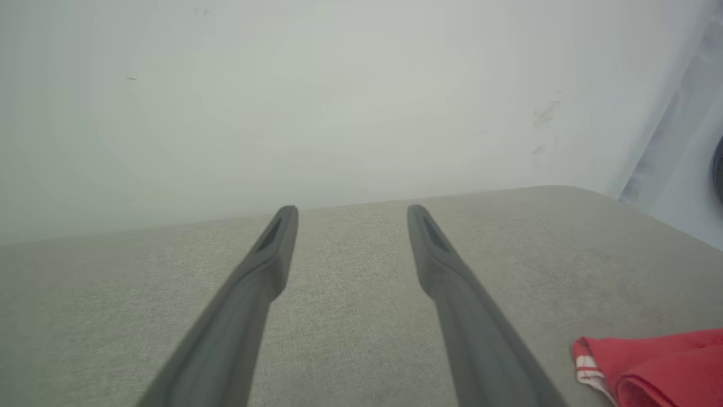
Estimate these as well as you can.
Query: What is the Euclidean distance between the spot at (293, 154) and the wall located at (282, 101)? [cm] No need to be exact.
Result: 10
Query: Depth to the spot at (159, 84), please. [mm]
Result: 400
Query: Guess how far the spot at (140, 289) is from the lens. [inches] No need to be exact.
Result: 10
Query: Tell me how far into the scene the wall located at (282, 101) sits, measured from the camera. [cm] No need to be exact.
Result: 47
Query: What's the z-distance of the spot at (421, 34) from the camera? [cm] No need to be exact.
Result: 49
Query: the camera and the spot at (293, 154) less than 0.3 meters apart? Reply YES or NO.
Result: NO.
